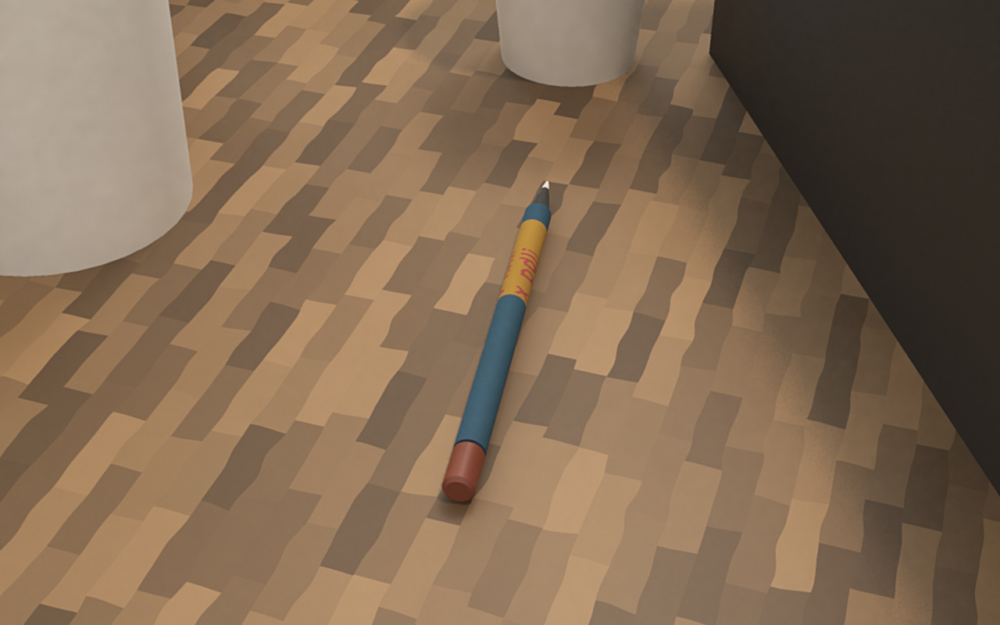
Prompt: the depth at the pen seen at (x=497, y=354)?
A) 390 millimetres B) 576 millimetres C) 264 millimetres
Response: A

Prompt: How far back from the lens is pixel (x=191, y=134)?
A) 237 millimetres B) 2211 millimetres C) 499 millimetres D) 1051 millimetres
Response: C

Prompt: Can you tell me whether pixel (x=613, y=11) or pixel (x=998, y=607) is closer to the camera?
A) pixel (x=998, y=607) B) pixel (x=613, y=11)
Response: A

